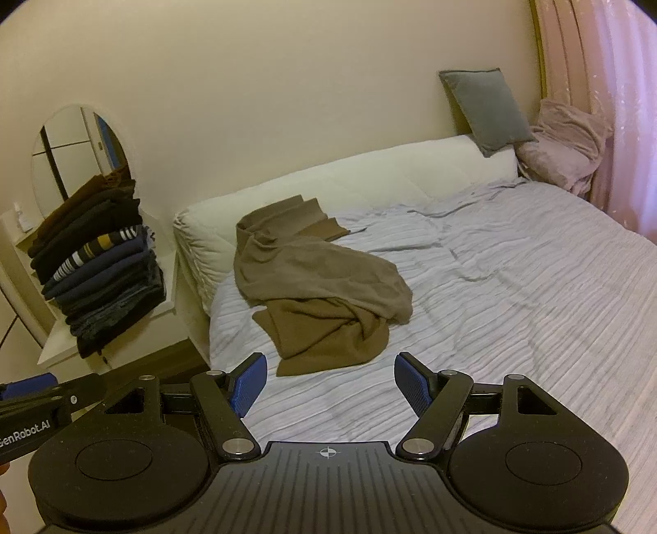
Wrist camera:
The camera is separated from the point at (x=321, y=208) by 93.0 cm.
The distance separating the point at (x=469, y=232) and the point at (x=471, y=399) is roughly 88.6 cm.
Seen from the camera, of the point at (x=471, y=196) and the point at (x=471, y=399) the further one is the point at (x=471, y=196).
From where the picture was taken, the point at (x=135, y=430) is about 5.5 cm away.
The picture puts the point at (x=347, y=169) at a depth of 98.5 cm.
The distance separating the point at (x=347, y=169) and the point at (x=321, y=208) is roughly 18.4 cm.
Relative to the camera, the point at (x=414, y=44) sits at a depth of 92.8 cm.
